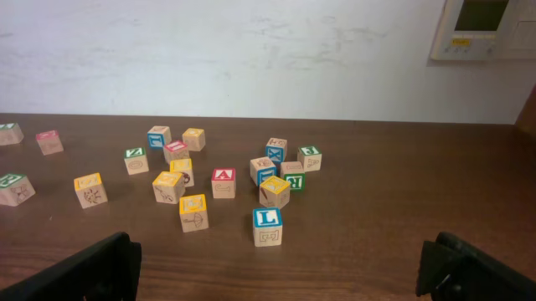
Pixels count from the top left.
Input: What displacement of the yellow block at x=193, y=204, in camera-frame left/right, up/down and forward/back, would make it coincide with the cube at x=266, y=216?
Output: Right by 0.087 m / down by 0.010 m / back by 0.017 m
Input: Is the cube at x=266, y=216 too wide relative to a 0.01 m gripper opening? Return a boolean.
Output: True
